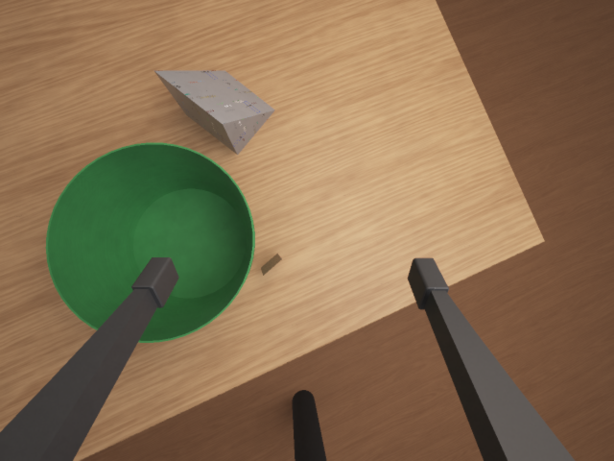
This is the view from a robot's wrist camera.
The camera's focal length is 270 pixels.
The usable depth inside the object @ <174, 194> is 14.0 cm.
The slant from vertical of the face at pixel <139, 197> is 16 deg.
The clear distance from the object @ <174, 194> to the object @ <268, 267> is 3.0 cm.
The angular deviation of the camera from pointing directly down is 6 deg.
